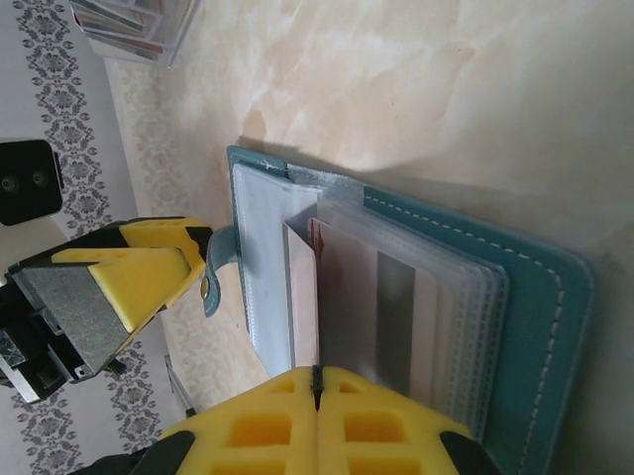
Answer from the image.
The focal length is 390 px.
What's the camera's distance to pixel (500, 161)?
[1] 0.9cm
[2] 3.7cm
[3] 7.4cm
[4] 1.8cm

3

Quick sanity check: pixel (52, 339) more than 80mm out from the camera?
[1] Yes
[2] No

1

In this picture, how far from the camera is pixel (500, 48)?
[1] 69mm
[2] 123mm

1

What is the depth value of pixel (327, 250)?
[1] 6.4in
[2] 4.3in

2

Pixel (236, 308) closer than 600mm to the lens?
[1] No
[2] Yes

2

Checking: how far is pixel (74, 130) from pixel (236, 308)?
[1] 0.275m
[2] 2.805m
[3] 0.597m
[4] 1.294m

3

